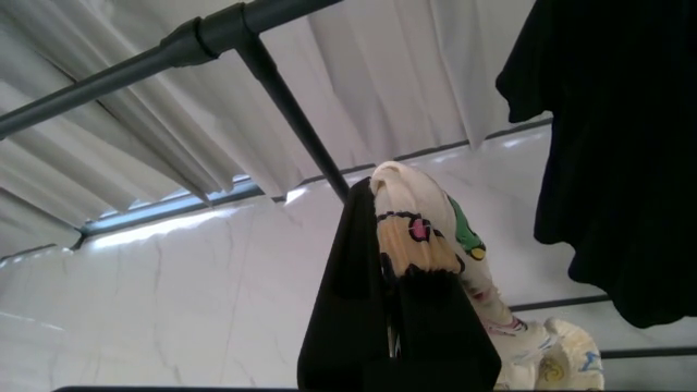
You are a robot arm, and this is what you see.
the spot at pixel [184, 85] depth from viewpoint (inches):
48.4
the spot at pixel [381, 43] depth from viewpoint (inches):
46.2
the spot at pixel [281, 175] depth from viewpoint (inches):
65.7
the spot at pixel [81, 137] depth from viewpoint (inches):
59.1
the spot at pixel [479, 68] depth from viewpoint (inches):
49.1
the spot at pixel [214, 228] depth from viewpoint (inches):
71.1
